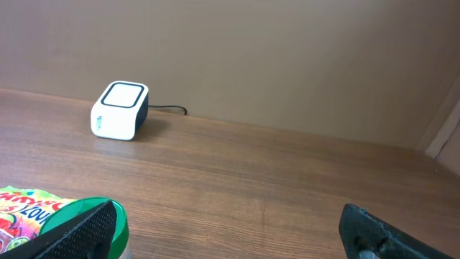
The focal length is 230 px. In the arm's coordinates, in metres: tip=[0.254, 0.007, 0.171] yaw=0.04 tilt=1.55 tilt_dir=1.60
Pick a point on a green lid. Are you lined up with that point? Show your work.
Green lid: at (82, 205)
Where the gripper would land, going straight down: below the picture
Error right in the picture ≈ -0.119 m
Error up in the picture ≈ 0.087 m
Picture right, in the arm's axes = (cos(yaw), sin(yaw)) = (cos(0.04), sin(0.04)) = (0.999, 0.040)
Picture up, in the arm's axes = (-sin(yaw), cos(yaw)) = (-0.040, 0.999)
Move = error right × picture right + error up × picture up = -0.119 × (0.999, 0.040) + 0.087 × (-0.040, 0.999) = (-0.122, 0.082) m
Goal = tip + move = (0.254, 0.007) + (-0.122, 0.082) = (0.132, 0.089) m
Distance to move = √((-0.122)² + 0.082²) = 0.147 m
Lined up (within 0.02 m)? 0.147 ≥ 0.02, so no
